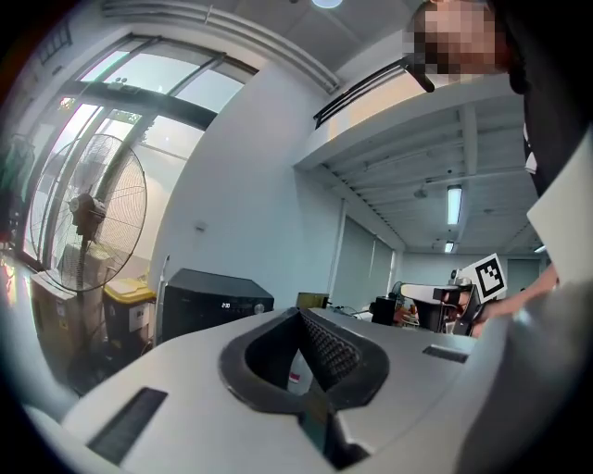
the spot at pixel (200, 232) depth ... 4 feet.
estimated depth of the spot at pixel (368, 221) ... 10 feet.
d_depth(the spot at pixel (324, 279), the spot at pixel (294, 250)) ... 1 foot.
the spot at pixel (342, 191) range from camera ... 7 feet.
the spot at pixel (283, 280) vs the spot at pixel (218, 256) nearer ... The spot at pixel (218, 256).
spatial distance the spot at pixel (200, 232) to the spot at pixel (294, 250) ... 4 feet.
